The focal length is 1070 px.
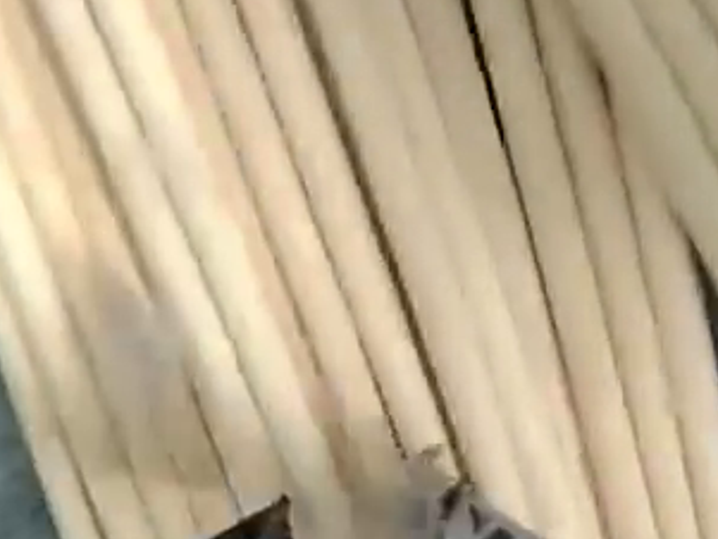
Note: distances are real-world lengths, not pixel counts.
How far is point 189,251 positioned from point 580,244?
4.6 centimetres

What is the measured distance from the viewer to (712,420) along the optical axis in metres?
0.126

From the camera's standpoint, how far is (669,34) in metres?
0.120

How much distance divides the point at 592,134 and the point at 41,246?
0.065 meters

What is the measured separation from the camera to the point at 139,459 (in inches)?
5.08

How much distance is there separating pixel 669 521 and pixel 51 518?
0.257ft

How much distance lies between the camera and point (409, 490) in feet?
0.433

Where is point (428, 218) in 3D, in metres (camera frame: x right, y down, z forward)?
(0.008, -0.006, 0.125)

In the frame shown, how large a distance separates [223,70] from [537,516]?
0.065 meters

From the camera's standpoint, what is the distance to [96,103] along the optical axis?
4.95 inches

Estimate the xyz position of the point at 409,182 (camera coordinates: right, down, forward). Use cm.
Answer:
(0.6, -1.0, 12.4)

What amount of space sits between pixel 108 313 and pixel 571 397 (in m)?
0.057

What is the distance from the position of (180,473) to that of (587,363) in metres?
0.051

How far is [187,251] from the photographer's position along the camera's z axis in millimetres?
129

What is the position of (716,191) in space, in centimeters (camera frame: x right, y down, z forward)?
(4.0, -0.8, 12.2)

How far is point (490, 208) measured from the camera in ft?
0.412

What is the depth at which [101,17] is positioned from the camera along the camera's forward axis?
12.4 cm

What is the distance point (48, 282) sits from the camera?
12.9cm
